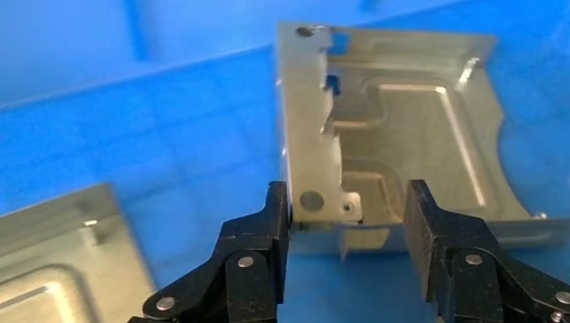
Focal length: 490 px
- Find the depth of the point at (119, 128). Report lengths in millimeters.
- Approximately 216 millimeters.
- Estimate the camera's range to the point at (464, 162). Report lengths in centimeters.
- The depth is 20.9 centimeters.
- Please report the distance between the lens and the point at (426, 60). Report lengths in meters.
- Around 0.240 meters.
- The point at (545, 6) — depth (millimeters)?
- It's roughly 289 millimeters from the lens.
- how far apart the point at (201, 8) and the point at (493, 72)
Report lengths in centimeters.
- Somewhere around 15.0 centimeters.
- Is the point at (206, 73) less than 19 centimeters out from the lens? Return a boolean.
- false
